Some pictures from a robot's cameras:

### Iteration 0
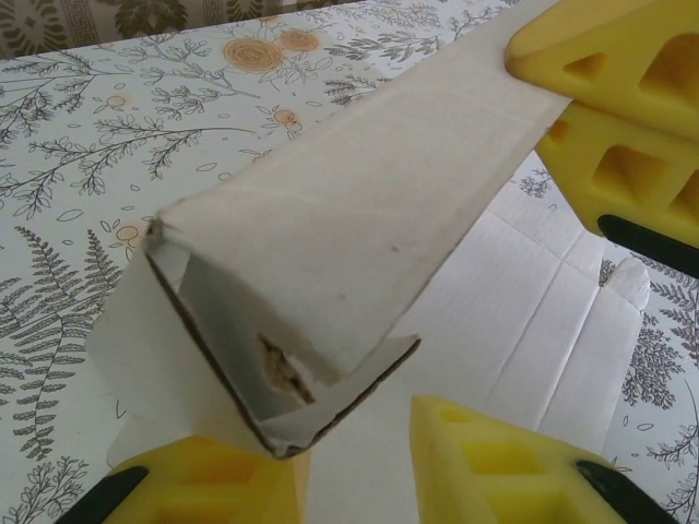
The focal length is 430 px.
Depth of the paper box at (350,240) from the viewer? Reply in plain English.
Seen from the camera, the paper box at (350,240) lies at a depth of 0.044 m.
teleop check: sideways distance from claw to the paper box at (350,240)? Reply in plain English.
Relative to the jaws, the side-to-side position of the paper box at (350,240) is 0.002 m left.

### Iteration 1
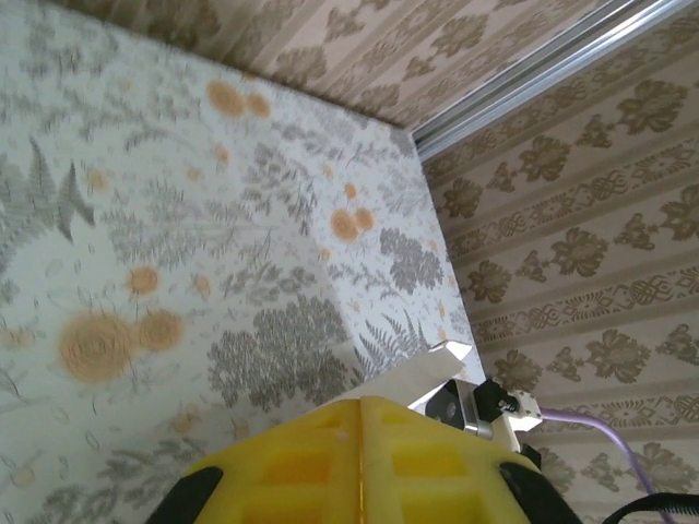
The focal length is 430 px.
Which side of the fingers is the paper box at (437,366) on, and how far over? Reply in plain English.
In the left-right direction, the paper box at (437,366) is displaced from the claw by 0.060 m right.

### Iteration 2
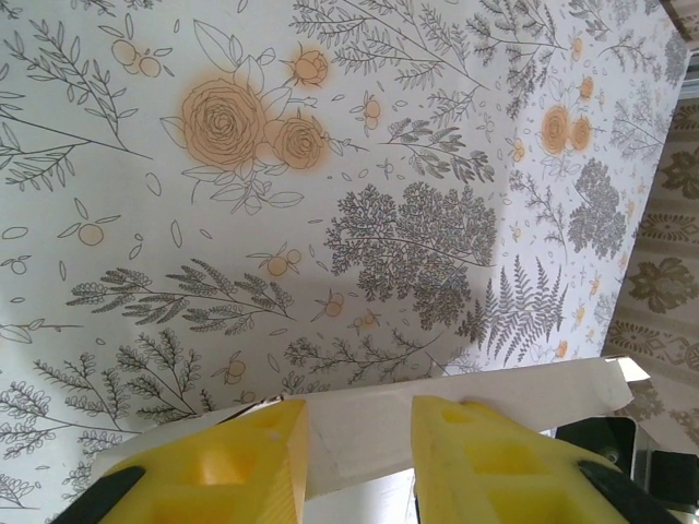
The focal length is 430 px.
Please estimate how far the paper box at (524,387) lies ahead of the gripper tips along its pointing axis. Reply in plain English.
In the pointing direction, the distance still to close between the jaws and the paper box at (524,387) is 0.065 m.
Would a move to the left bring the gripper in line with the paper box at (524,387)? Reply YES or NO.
NO
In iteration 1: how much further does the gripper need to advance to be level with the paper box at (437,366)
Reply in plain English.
The axial distance from the jaws to the paper box at (437,366) is 0.180 m.
